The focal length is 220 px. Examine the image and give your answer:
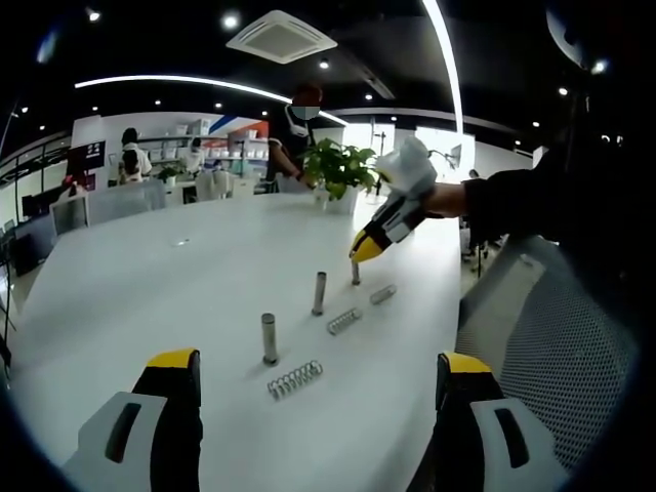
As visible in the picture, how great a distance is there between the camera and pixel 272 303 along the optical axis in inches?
11.28

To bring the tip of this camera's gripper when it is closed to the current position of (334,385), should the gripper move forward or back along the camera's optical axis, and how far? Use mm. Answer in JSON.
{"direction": "forward", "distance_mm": 59}

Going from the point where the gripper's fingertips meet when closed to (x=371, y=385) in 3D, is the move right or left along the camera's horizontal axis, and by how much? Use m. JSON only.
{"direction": "right", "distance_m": 0.040}

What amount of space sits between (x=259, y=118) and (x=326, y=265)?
4972mm

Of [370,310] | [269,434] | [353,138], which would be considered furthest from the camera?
[353,138]

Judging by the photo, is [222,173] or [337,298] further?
[222,173]

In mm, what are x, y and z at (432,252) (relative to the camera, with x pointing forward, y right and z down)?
(569, 304, -4)

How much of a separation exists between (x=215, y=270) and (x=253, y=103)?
500.6 cm

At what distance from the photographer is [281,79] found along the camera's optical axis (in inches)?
125.88

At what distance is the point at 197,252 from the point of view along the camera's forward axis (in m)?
0.416

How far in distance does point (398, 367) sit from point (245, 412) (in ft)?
0.513

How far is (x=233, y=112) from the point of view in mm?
3667

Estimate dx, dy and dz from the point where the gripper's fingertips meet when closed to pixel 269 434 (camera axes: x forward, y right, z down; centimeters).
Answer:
(0.4, -4.7, 8.0)

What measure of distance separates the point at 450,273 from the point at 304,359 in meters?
0.398

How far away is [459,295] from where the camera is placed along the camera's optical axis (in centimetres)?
34.8

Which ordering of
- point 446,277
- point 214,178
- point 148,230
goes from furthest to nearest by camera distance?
point 214,178 > point 148,230 > point 446,277

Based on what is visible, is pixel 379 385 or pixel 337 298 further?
pixel 337 298

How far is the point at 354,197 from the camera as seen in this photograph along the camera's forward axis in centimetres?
92.7

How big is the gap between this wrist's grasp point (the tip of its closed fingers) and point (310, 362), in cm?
10.0

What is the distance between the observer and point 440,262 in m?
0.500

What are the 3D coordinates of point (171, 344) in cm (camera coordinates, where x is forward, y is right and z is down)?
(18.0, -17.1, 10.1)

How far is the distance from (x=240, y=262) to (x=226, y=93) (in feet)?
16.113

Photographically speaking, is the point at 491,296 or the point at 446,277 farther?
the point at 446,277

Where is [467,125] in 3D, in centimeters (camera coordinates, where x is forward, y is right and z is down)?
(334.7, 309.5, -279.6)

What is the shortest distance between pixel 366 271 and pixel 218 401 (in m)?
0.340

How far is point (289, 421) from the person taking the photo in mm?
134

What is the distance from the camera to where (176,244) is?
44.7 cm
